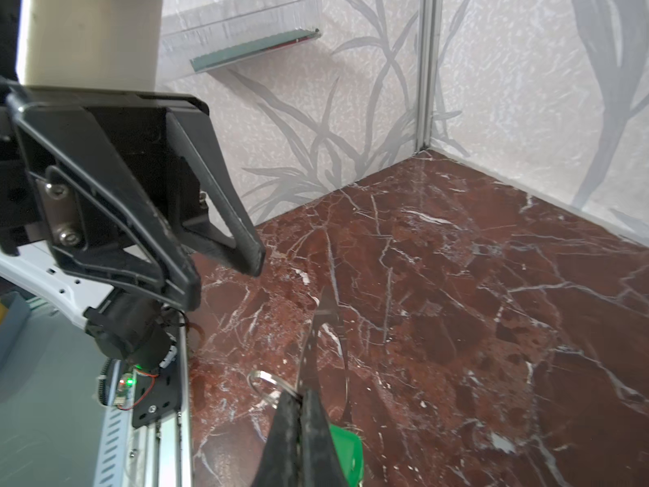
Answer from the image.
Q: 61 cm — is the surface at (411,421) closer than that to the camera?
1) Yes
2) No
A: 1
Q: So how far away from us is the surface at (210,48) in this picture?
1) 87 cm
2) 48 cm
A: 2
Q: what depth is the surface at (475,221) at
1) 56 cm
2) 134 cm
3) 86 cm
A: 1
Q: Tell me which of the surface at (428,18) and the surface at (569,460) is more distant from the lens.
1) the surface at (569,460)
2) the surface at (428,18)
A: 2
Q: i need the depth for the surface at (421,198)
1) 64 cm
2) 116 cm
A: 1
